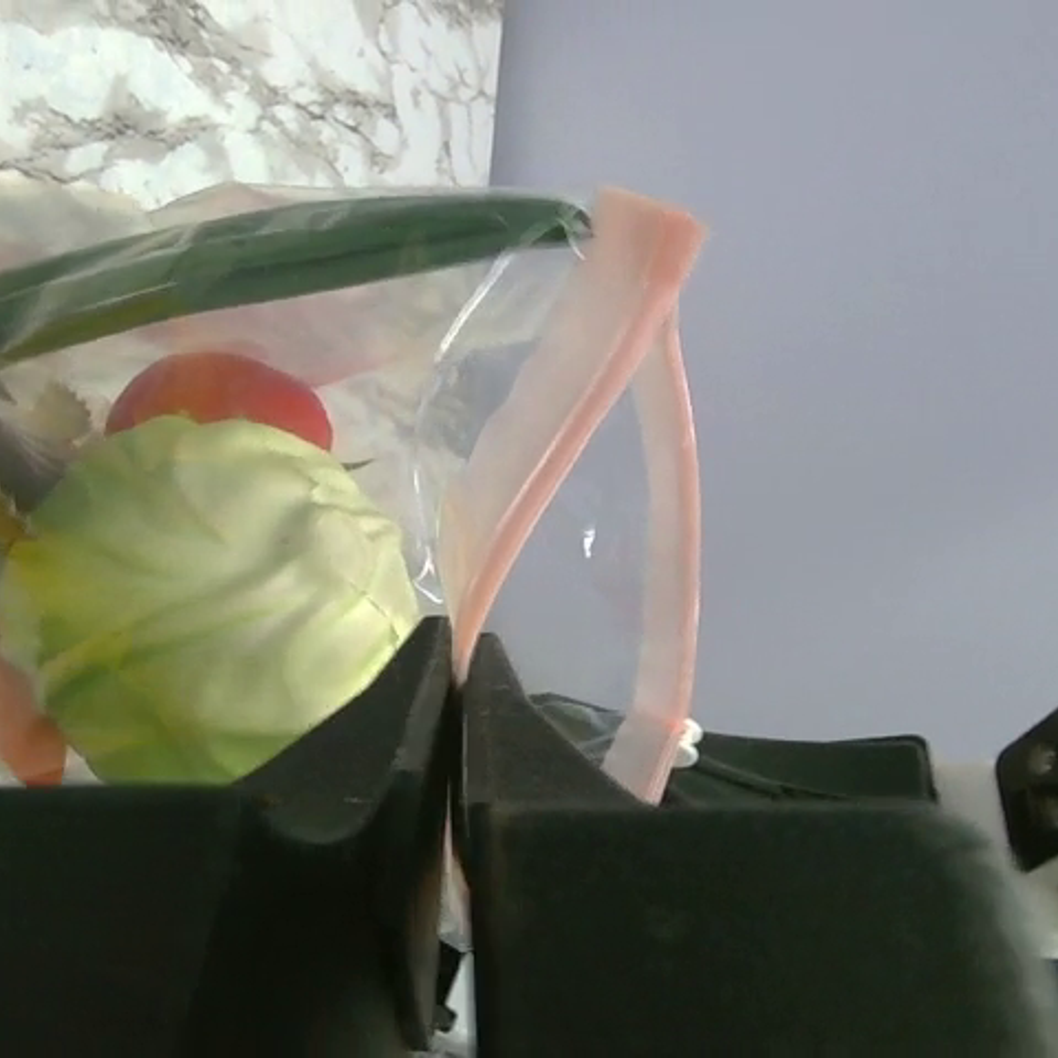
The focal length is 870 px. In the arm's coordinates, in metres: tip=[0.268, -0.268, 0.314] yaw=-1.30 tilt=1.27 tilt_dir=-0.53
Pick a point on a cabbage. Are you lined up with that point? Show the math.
Cabbage: at (208, 594)
Spot straight below the gripper: left of the image
Offset right in the image ≈ 0.010 m
Offset up in the image ≈ 0.002 m
Image right, in the arm's axes = (cos(yaw), sin(yaw)) = (cos(-1.30), sin(-1.30)) = (0.267, -0.964)
Image up, in the arm's axes = (-sin(yaw), cos(yaw)) = (0.964, 0.267)
Move = offset right * image right + offset up * image up = 0.010 * (0.267, -0.964) + 0.002 * (0.964, 0.267) = (0.005, -0.009) m
Target = tip + move = (0.268, -0.268) + (0.005, -0.009) = (0.273, -0.277) m
Length of the move = sqrt(0.005^2 + (-0.009)^2) = 0.010 m
Lined up (within 0.02 m)? 0.010 < 0.02, so yes
